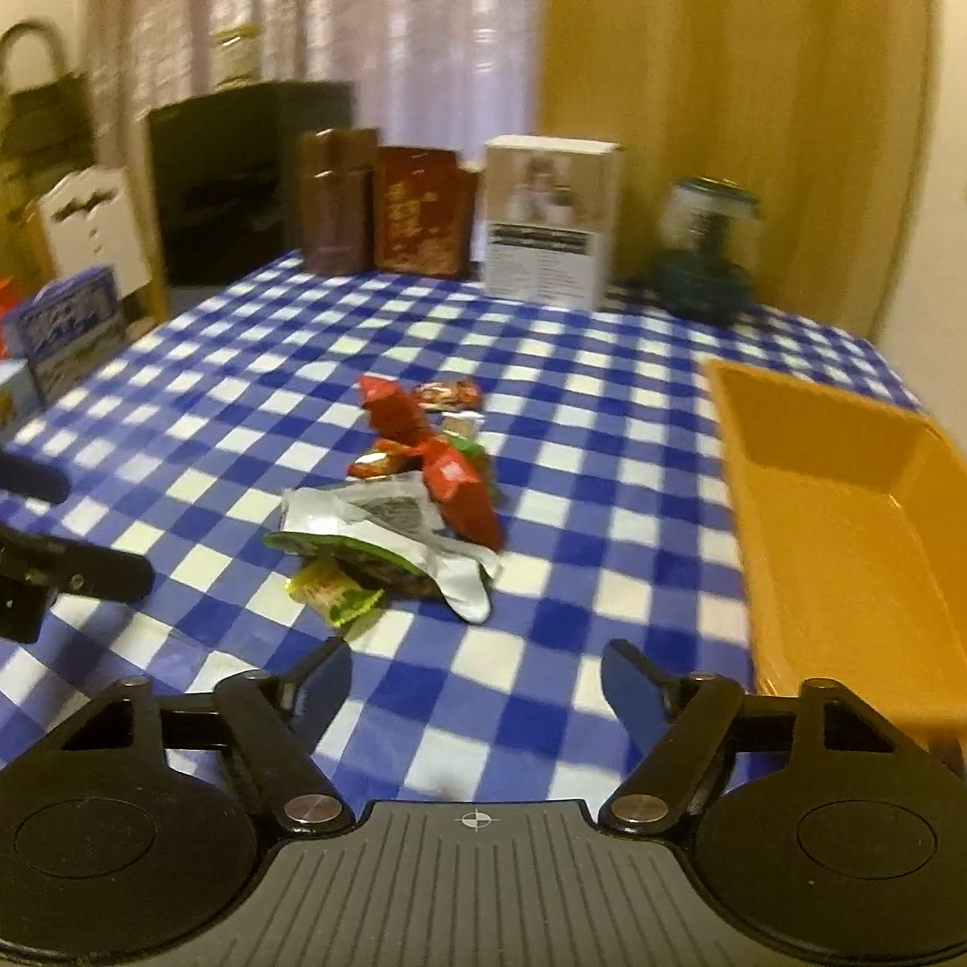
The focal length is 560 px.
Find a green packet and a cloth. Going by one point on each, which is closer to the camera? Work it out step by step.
Green packet: pixel (317, 585), depth ≈ 26.8 cm
Cloth: pixel (230, 407), depth ≈ 40.7 cm
Depths: 26.8 < 40.7
Answer: green packet
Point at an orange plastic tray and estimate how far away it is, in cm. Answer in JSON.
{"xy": [887, 579], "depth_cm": 28.3}
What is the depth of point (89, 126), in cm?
140.1
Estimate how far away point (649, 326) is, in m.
0.557
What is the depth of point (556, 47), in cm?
49.3
